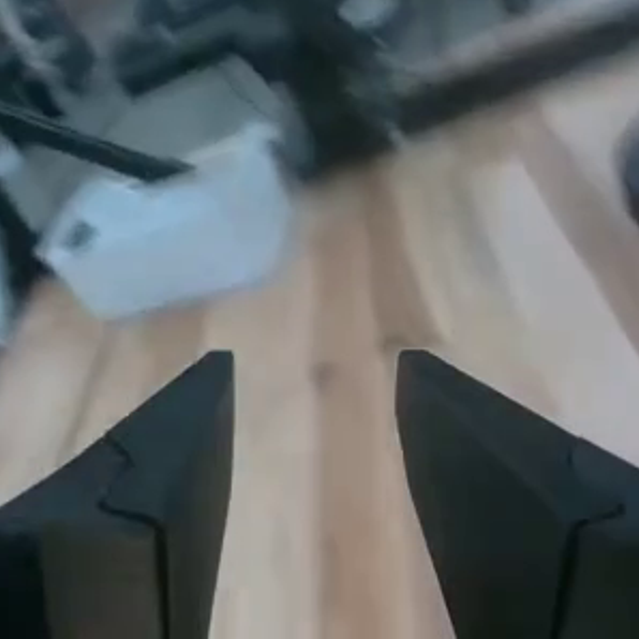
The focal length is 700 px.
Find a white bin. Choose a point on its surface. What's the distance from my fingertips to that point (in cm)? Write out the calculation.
Where the fingertips would meet: pixel (320, 376), depth ≈ 10.9 cm
White bin: pixel (174, 241), depth ≈ 54.6 cm
Ahead = object depth - fingertip depth = 54.6 - 10.9 = 43.7 cm
Right of the fingertips ≈ -7.2 cm
Down from the fingertips ≈ -3.2 cm
Total distance = √(ahead² + right² + down²) = √(43.7² + (-7.2)² + (-3.2)²) = 44.4 cm
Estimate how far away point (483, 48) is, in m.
0.714
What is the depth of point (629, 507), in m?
0.060
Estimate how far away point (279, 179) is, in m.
0.606
